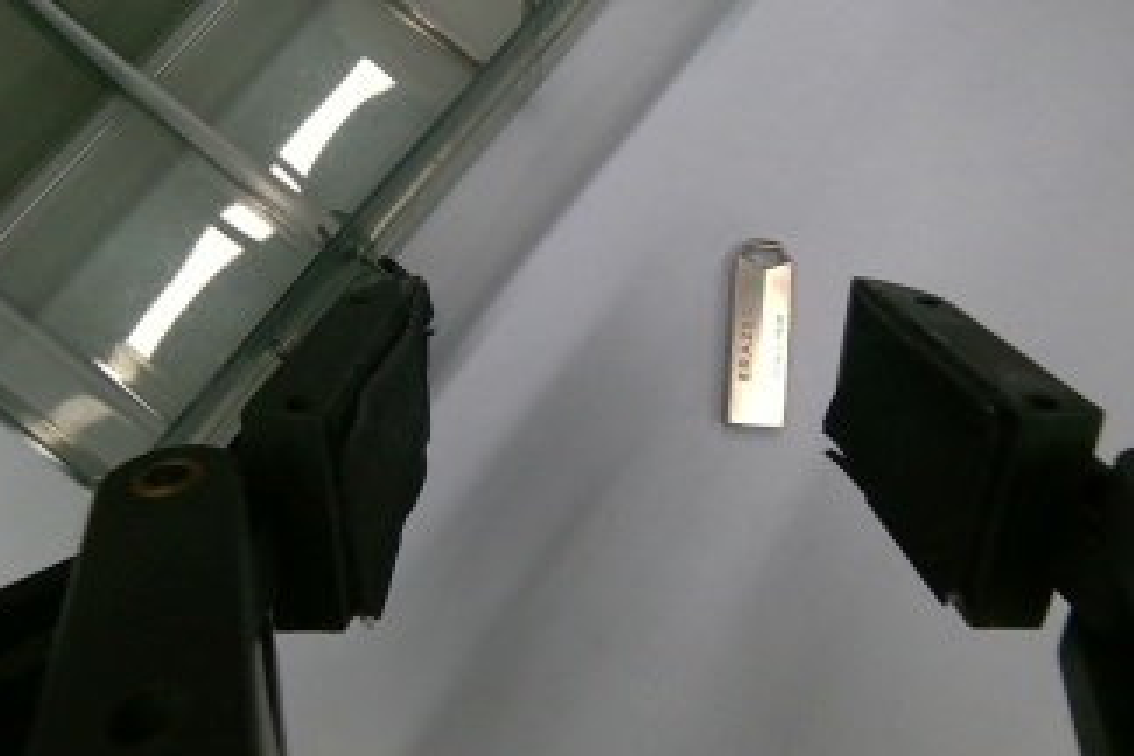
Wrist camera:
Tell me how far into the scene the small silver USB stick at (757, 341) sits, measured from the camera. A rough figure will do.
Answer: 0.16 m
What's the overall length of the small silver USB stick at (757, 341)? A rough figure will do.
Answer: 0.04 m
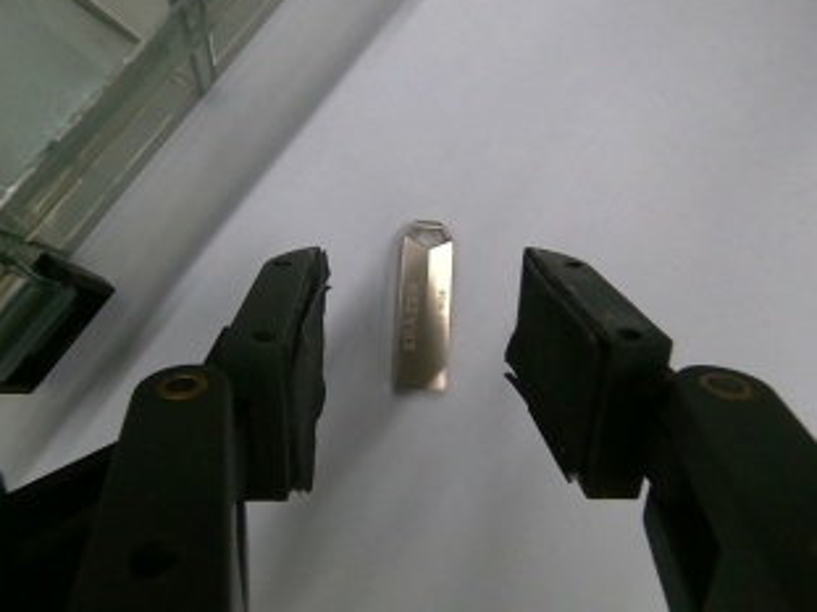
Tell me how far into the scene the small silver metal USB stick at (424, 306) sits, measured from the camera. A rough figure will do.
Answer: 0.13 m
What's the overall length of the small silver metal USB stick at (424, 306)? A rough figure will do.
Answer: 0.04 m
